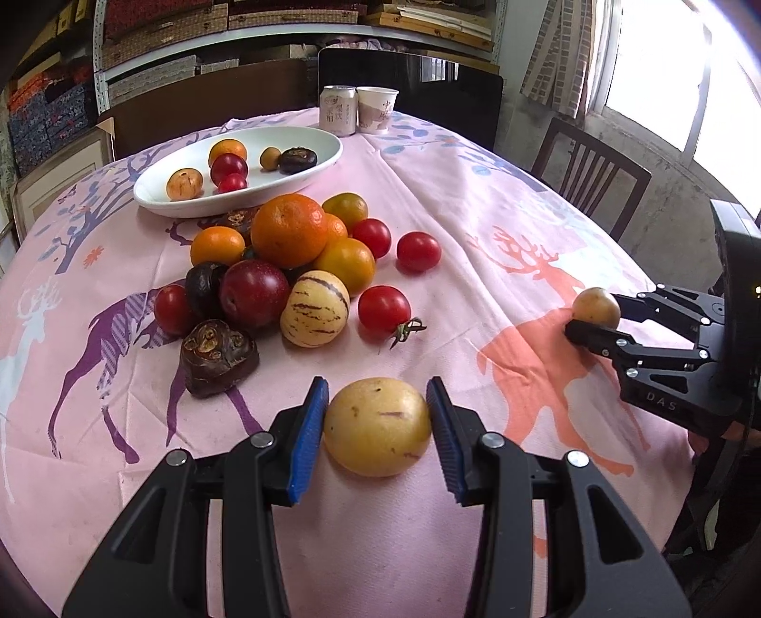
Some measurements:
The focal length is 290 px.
Prompt: Which of the big orange at (288, 229) or the paper cup sits with a smaller gap to the image's upper border?
Options: the paper cup | the big orange
Response: the paper cup

Prompt: If this scene were split into depth-ordered layers for compositing, would the layer for the dark red plum sit below the layer for the paper cup?
Options: no | yes
Response: no

Prompt: To put the dark red plum dead centre, is aiming the camera a bit more to the right the correct fix?
Options: yes | no
Response: no

